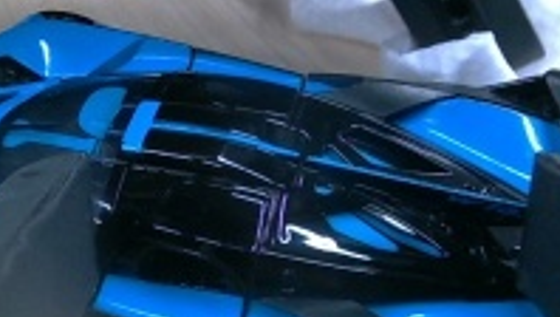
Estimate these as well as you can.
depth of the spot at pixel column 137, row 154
10.4cm
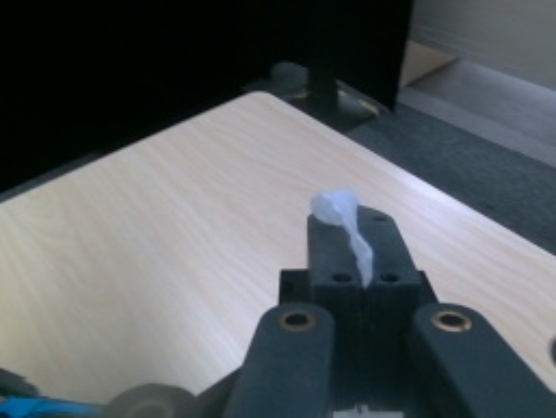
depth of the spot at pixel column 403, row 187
52.7cm
